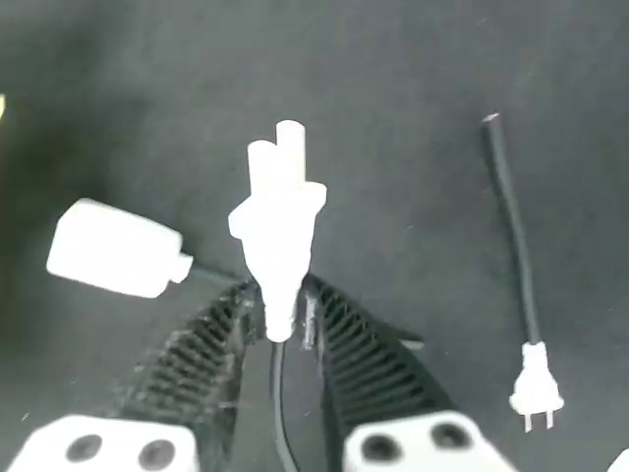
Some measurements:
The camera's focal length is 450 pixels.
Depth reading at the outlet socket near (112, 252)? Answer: 193 mm
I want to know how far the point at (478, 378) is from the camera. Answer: 242 mm
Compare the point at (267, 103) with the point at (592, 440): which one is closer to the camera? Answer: the point at (267, 103)
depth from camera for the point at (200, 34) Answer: 181 mm
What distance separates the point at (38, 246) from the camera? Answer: 210 mm
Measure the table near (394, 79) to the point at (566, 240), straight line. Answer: 116 mm
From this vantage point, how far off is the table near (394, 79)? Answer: 187 mm
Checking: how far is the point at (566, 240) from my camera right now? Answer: 217 mm
